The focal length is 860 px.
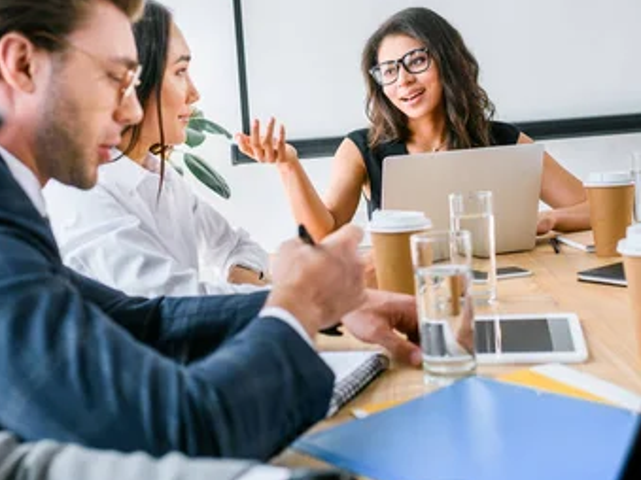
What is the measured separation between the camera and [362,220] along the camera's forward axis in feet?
10.9

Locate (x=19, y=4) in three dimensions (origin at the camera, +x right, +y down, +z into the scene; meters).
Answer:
(-0.38, -0.30, 1.05)

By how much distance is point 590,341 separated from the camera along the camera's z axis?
113 centimetres

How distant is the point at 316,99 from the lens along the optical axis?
11.1 ft

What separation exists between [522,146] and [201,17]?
1937mm

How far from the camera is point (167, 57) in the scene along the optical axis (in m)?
2.01

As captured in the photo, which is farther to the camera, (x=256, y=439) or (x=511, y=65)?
(x=511, y=65)

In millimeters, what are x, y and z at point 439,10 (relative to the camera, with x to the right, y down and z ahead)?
(469, -905, 3348)

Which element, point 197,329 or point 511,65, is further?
point 511,65

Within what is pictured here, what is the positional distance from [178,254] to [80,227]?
1.07ft

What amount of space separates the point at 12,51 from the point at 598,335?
2.76 ft

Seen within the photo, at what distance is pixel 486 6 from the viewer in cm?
336

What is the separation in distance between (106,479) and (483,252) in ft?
2.72

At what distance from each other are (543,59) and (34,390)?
9.80ft

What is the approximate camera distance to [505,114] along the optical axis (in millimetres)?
3410

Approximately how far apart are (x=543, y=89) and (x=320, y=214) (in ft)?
4.18

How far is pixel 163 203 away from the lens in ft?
6.93

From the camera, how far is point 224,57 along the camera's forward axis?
337 centimetres

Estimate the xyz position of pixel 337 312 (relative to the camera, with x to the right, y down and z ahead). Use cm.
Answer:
(2, 8, 95)

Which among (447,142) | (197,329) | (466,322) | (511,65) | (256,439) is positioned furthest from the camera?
(511,65)

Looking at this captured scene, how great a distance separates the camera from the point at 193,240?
2.17 m

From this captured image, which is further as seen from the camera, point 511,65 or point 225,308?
point 511,65

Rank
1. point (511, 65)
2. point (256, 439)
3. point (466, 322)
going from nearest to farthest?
point (256, 439)
point (466, 322)
point (511, 65)
